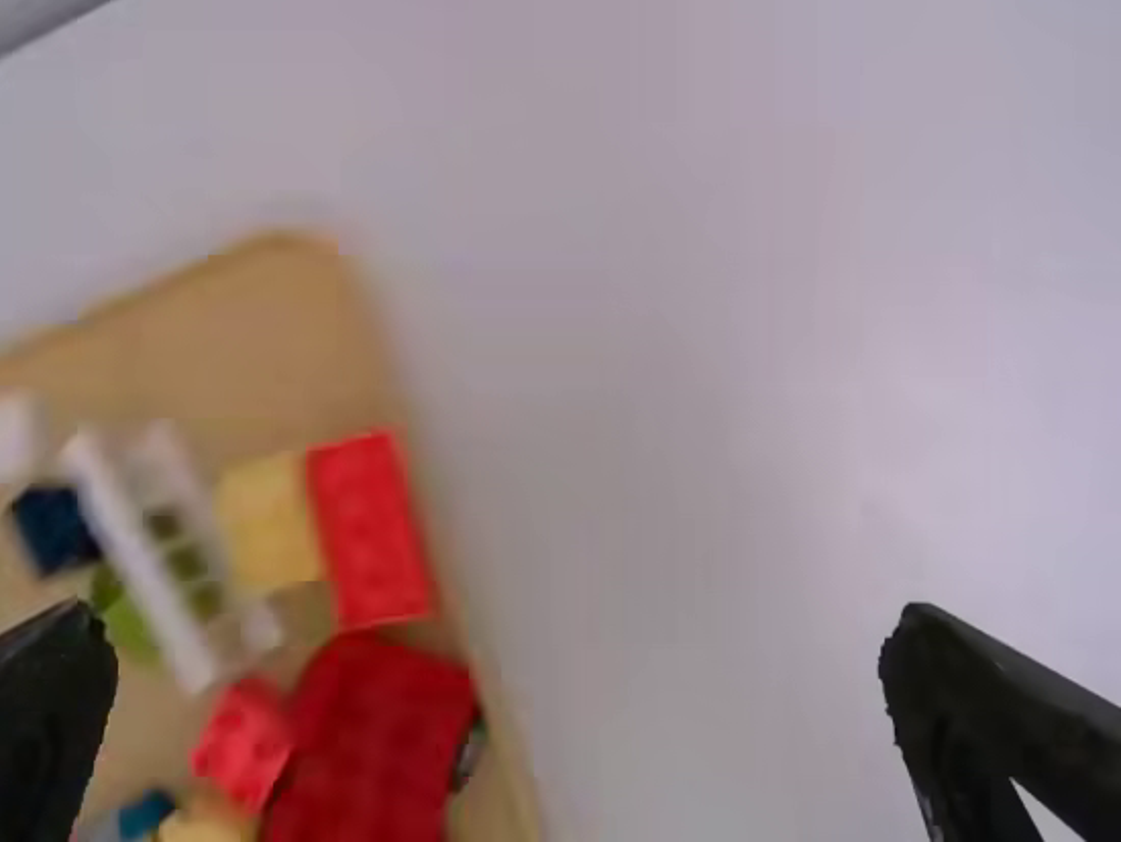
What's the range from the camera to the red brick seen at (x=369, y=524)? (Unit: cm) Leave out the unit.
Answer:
27.2
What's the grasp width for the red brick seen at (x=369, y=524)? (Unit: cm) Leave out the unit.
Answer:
3.5
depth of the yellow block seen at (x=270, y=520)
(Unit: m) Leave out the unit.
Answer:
0.275
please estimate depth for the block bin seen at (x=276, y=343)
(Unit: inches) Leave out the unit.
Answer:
11.8
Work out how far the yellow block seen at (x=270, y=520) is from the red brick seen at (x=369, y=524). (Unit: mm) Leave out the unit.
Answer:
35
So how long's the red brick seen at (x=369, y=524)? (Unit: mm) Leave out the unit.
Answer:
64
